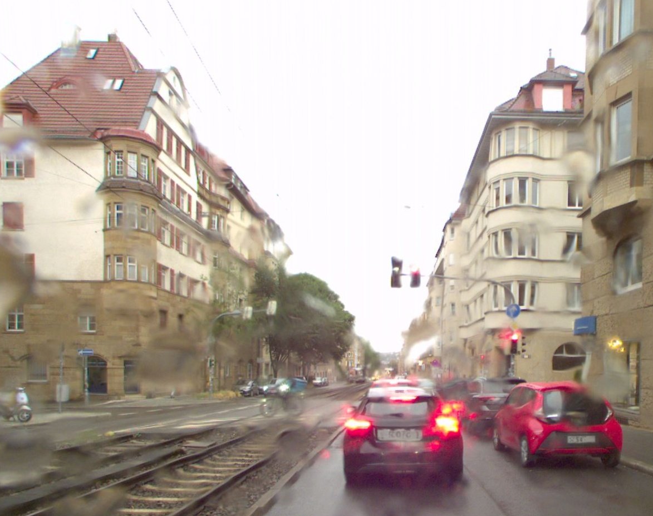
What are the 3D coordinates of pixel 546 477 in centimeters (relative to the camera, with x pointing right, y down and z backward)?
(344, 333, -764)

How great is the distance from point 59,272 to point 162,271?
647 centimetres

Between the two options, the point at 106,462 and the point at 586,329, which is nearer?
the point at 106,462

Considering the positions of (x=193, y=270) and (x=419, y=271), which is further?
(x=193, y=270)

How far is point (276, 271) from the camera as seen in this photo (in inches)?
2367

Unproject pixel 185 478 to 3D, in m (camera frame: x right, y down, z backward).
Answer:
(-2.38, 3.67, -8.89)

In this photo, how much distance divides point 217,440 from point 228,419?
15.5 ft

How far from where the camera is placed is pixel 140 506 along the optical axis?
6.94m

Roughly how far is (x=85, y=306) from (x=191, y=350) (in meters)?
8.63

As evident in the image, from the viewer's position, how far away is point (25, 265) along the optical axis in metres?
37.6

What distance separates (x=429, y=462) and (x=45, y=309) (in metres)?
35.5

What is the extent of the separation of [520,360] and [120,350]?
2557cm

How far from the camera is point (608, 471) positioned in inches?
305

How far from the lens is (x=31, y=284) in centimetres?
3736

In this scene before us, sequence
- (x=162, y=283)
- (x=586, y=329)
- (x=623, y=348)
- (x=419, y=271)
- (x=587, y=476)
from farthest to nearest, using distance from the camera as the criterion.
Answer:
1. (x=162, y=283)
2. (x=419, y=271)
3. (x=586, y=329)
4. (x=623, y=348)
5. (x=587, y=476)

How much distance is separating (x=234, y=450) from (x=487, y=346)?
2252cm

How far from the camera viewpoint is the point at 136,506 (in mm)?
6903

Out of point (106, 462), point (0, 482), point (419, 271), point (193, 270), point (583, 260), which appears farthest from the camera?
point (193, 270)

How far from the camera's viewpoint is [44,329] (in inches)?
1446

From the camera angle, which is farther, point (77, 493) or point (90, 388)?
point (90, 388)

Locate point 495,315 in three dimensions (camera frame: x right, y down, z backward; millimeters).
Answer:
(10823, 3558, -33513)

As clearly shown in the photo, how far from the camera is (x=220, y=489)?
23.9 feet

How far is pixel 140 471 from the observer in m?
9.29
